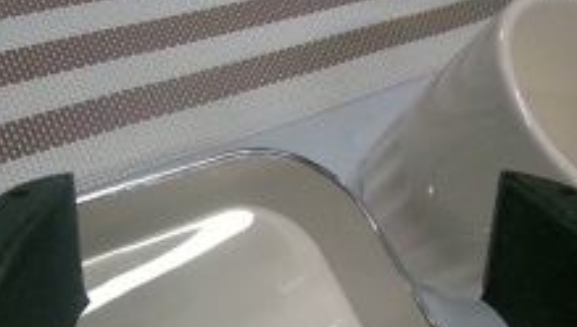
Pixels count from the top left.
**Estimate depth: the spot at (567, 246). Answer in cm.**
8.3cm

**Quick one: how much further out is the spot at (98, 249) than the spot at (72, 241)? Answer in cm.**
5.2cm

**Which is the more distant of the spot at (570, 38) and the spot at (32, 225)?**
The spot at (570, 38)

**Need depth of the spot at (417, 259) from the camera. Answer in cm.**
16.3cm

